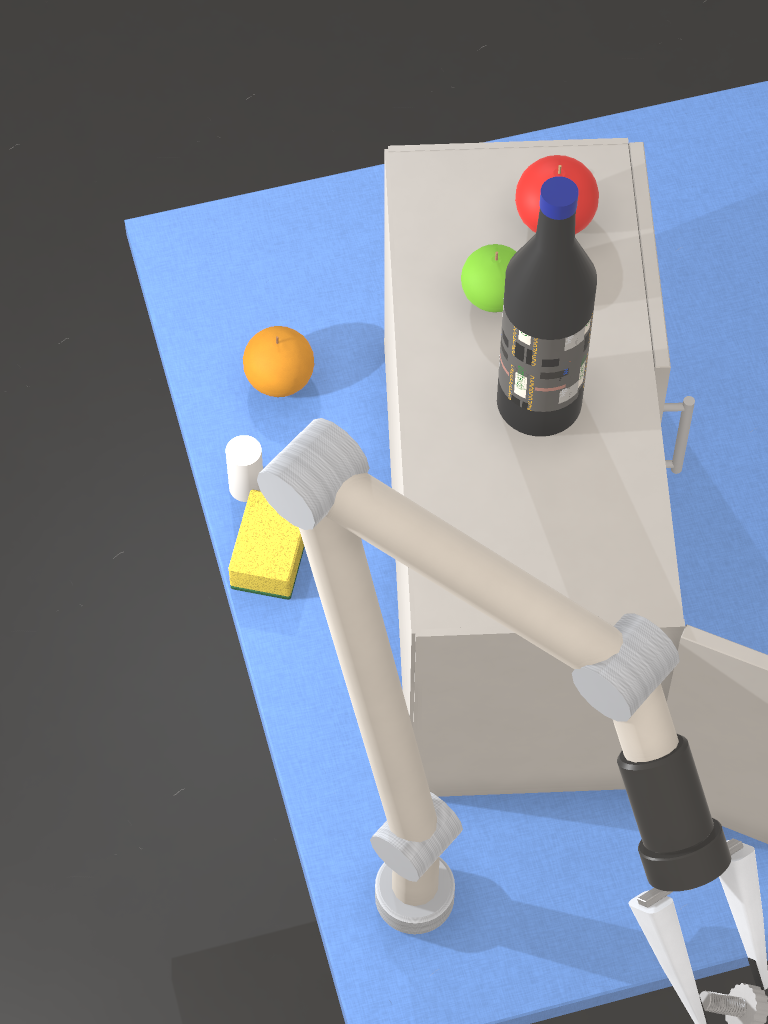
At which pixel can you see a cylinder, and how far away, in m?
(243, 466), 2.553 m

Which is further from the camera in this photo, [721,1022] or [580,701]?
[721,1022]

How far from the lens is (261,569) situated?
8.285 feet

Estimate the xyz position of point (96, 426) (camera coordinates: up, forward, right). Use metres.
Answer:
(0.121, 3.638, -0.407)

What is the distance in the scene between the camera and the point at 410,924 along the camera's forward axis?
2351 mm

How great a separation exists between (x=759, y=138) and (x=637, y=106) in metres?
1.103

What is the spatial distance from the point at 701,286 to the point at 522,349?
0.637 m

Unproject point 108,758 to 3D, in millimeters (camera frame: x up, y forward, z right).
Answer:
(-324, 3375, -362)

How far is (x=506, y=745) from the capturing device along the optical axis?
2.355 metres

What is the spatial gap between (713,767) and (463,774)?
23.6cm

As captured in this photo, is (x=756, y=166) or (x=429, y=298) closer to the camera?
(x=429, y=298)

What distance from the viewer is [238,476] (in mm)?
2571

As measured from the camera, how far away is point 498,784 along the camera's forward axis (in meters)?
2.428

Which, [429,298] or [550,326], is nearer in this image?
[550,326]

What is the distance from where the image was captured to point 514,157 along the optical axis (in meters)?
2.426

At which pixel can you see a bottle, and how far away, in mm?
(547, 320), 2114 mm

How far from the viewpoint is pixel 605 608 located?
7.148ft

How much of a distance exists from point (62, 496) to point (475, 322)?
1.367 metres

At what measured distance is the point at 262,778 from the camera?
11.024 feet
